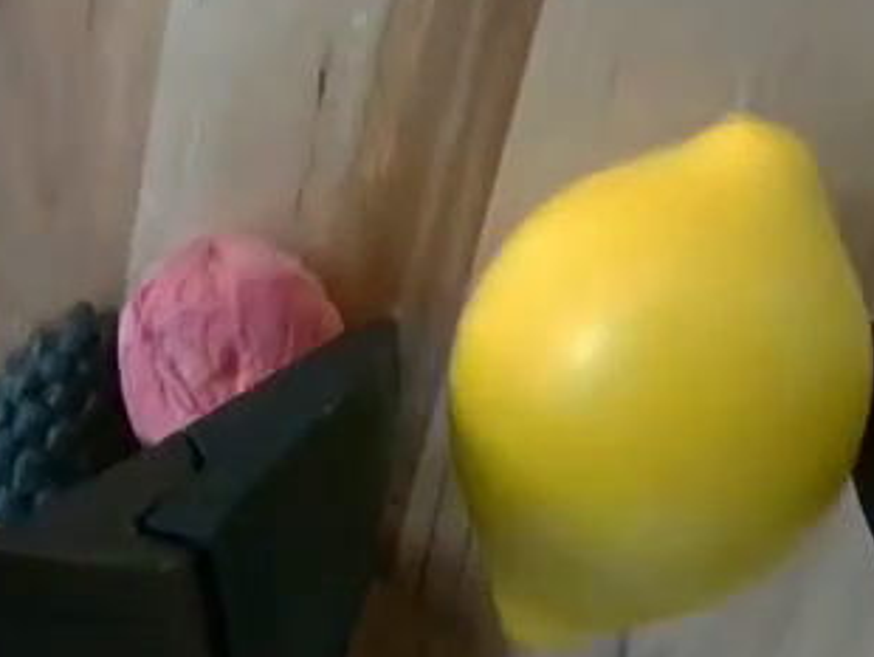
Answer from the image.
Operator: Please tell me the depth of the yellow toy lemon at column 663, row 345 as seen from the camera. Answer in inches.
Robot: 3.3 in
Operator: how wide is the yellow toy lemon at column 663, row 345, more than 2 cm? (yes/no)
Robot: yes
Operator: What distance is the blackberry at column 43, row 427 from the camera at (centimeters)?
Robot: 10.8 cm
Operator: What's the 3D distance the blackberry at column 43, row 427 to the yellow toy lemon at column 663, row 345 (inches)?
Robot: 3.0 in
